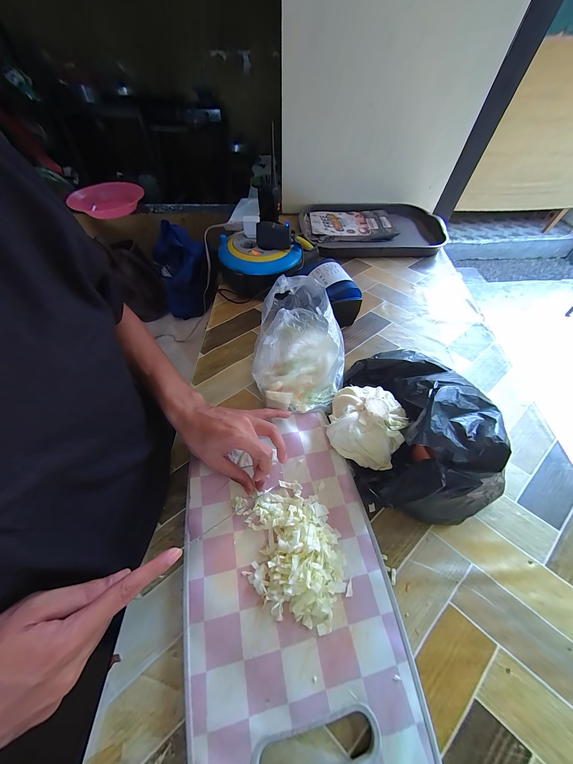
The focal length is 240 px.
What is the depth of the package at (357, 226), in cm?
72.5
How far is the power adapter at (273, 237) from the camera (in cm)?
49.7
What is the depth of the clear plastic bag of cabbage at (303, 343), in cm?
37.7
